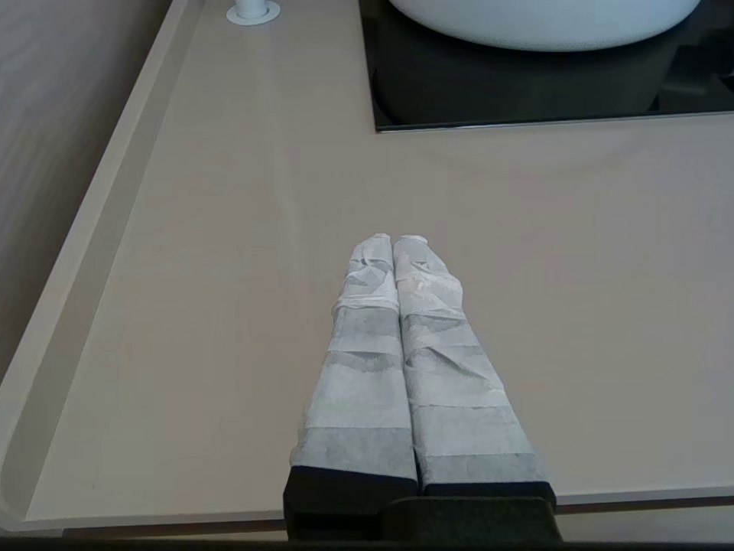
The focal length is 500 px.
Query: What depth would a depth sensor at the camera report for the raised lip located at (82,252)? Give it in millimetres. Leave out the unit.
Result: 282
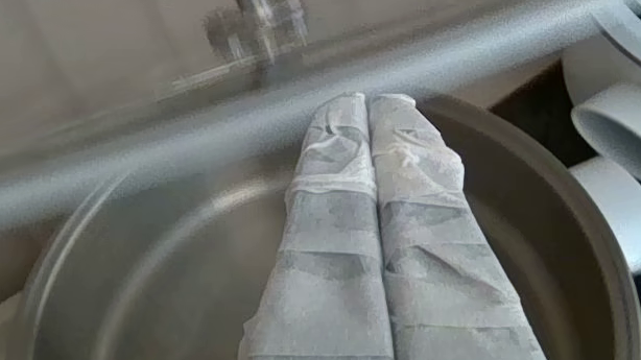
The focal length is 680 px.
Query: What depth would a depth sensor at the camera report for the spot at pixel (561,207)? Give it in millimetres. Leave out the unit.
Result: 377
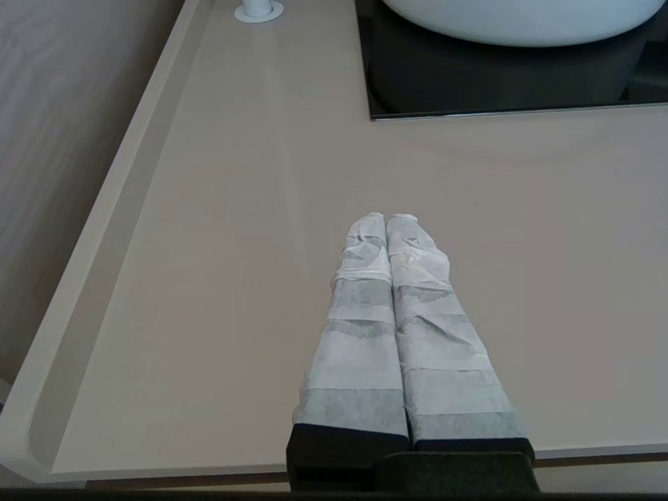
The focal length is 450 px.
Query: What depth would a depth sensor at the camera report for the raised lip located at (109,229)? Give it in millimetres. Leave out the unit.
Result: 297
